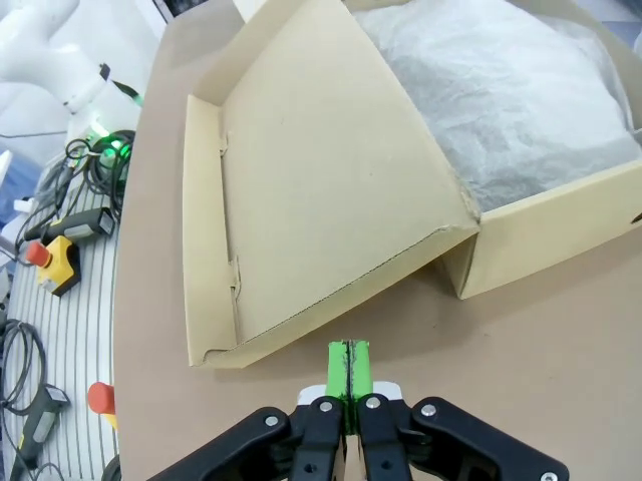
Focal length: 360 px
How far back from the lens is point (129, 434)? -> roughly 11 inches
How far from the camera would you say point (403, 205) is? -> roughly 7 inches
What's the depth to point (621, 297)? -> roughly 8 inches
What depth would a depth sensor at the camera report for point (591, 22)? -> roughly 8 inches
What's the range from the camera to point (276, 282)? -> roughly 10 inches
